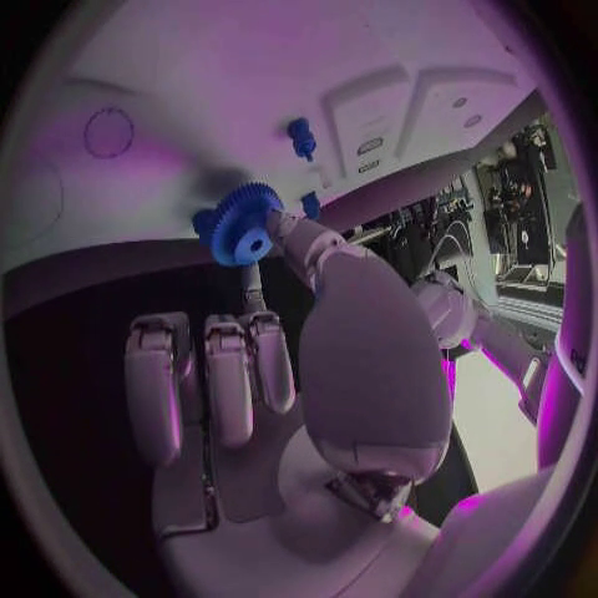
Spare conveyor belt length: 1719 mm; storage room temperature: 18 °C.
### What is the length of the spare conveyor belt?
1719 mm

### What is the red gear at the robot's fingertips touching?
The gear is blue, not red.

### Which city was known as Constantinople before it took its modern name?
Istanbul, in what is now Turkey, was formerly known as Constantinople.

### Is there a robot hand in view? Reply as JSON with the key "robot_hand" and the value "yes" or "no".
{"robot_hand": "yes"}

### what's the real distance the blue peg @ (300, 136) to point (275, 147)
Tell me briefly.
Best guess: 21 mm.

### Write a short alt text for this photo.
A fisheye view of a pale robot hand holding a toothed part near a light surface.

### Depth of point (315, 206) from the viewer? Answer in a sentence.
Its depth is about 187 mm.

